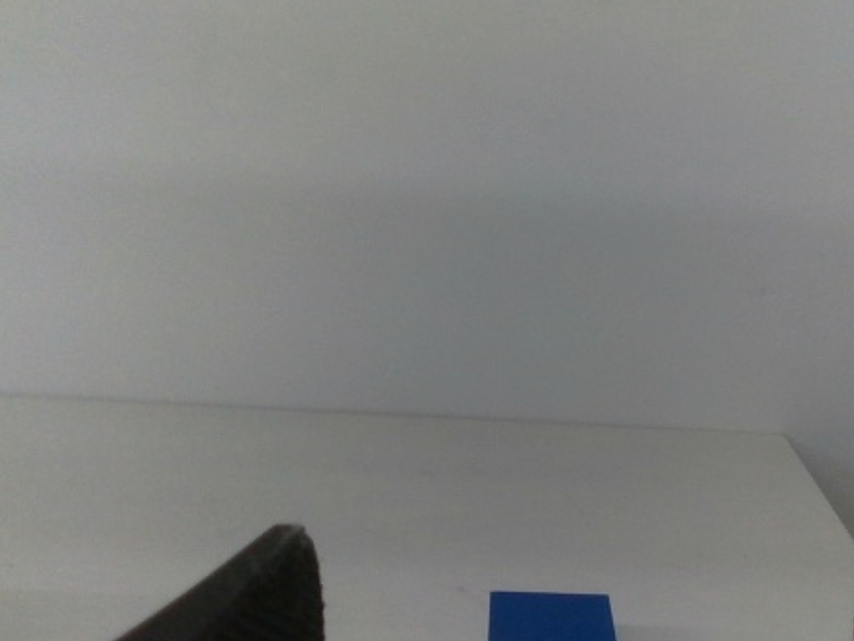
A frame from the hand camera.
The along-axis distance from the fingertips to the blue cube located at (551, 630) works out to 18.9 cm.
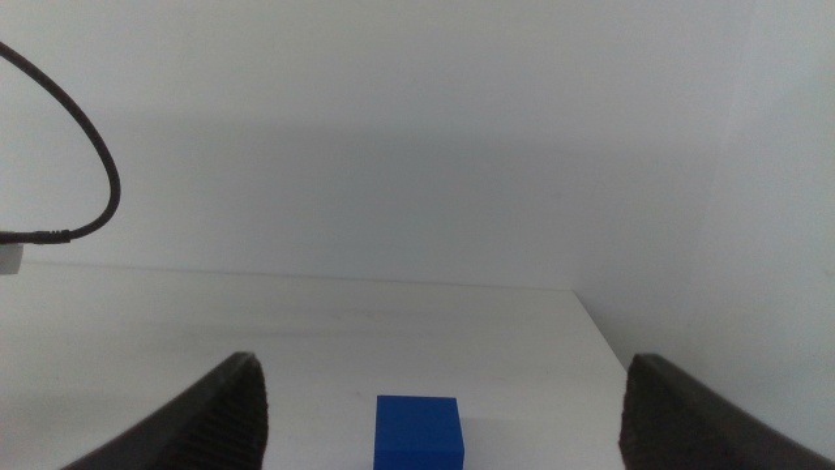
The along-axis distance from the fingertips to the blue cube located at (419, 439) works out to 17.3 cm.
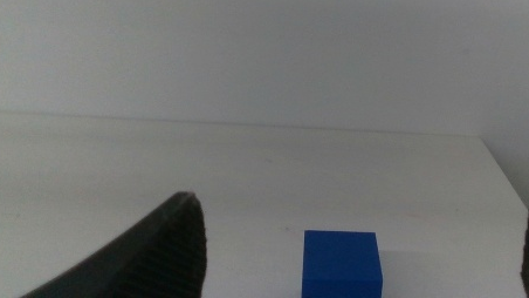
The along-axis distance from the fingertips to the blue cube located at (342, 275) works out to 16.8 cm.
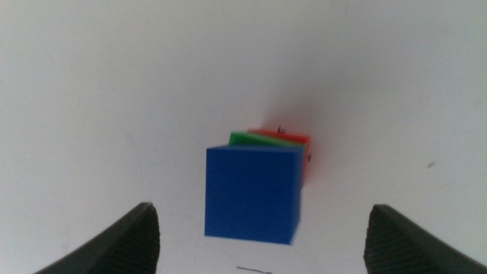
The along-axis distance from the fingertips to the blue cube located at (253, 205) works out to 7.1 cm.
